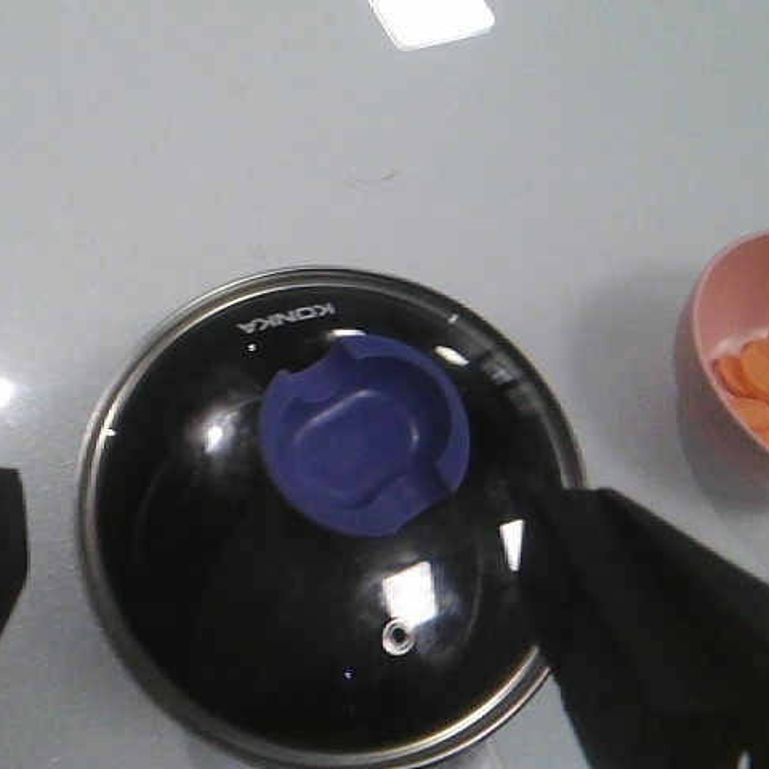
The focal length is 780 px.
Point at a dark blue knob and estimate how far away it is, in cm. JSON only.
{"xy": [366, 436], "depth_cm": 23.3}
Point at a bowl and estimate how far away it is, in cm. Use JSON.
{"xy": [739, 297], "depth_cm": 38.1}
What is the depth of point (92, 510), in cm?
25.6
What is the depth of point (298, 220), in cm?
42.8
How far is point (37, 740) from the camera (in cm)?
30.2
